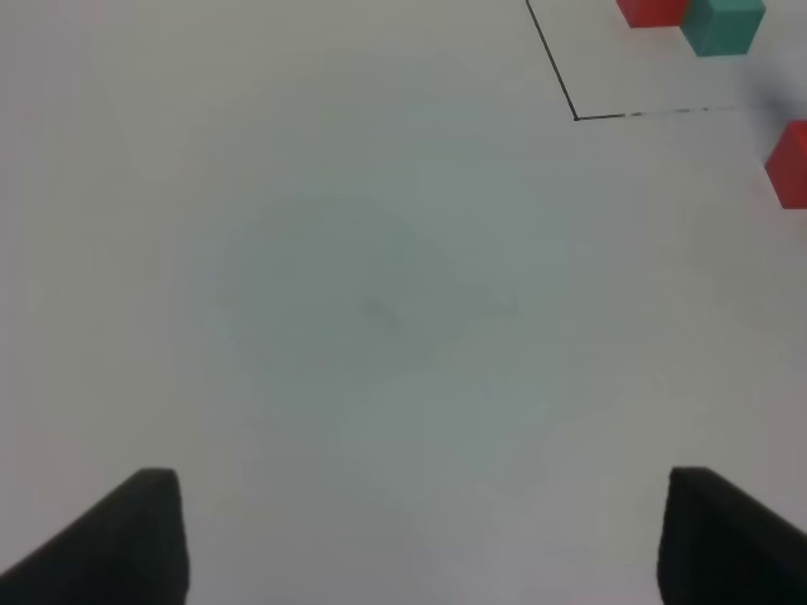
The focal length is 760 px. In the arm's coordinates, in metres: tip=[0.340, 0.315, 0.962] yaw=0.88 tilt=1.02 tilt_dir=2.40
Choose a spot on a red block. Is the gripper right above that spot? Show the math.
Red block: at (786, 167)
Spot straight below the gripper: below the image
Gap right in the image: about 0.246 m
Gap up in the image: about 0.296 m
Image right, in the arm's axes = (cos(yaw), sin(yaw)) = (cos(0.88), sin(0.88)) = (0.637, 0.771)
Image up, in the arm's axes = (-sin(yaw), cos(yaw)) = (-0.771, 0.637)
Move = gap right * image right + gap up * image up = 0.246 * (0.637, 0.771) + 0.296 * (-0.771, 0.637) = (-0.072, 0.378) m
Target = tip + move = (0.340, 0.315) + (-0.072, 0.378) = (0.268, 0.693) m
Length of the move = sqrt((-0.072)^2 + 0.378^2) = 0.385 m
Lined up (within 0.02 m)? 0.385 >= 0.02, so no
